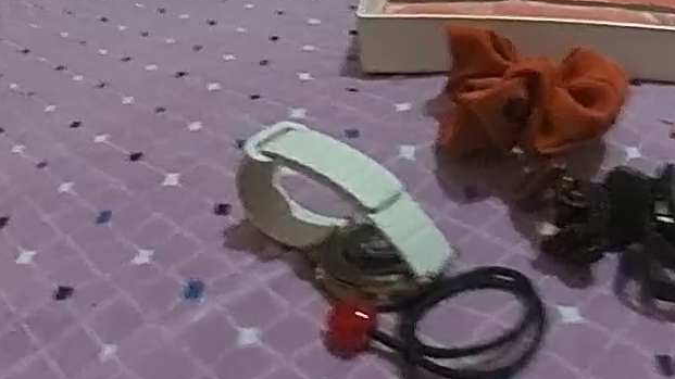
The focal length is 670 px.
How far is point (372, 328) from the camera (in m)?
0.208
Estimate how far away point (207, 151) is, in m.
0.310
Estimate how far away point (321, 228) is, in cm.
24.6
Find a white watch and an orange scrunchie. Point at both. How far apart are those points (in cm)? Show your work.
White watch: at (283, 147), depth ≈ 23.3 cm
Orange scrunchie: at (548, 108), depth ≈ 25.3 cm
Difference in the image plane ≈ 10.3 cm
Depth difference = 25.3 - 23.3 = 2.0 cm
Total distance = √(difference in the image plane² + depth difference²) = √(10.3² + 2.0²) = 10.5 cm
